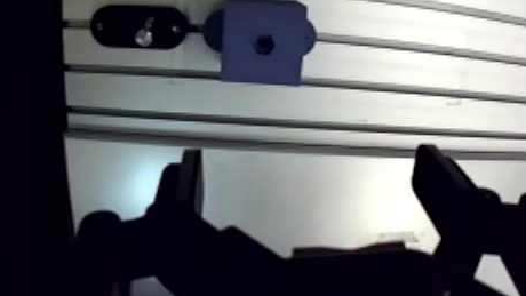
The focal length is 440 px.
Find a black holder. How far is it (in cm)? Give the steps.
Position in the image: (111, 24)
Opposite edges: (89, 24), (198, 29)
Size in pixels = √((198 − 89)² + (29 − 24)²) = 109 px
Actual size ≈ 11.7 cm
Depth = focal length × actual size ÷ size in pixels = 440 × 11.7 ÷ 109 = 47.2 cm
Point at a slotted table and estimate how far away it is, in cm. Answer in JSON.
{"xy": [415, 106], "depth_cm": 48.5}
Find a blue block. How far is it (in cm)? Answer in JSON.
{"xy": [254, 66], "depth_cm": 40.0}
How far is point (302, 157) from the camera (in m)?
0.495
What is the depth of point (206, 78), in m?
0.479
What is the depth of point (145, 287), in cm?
55.5
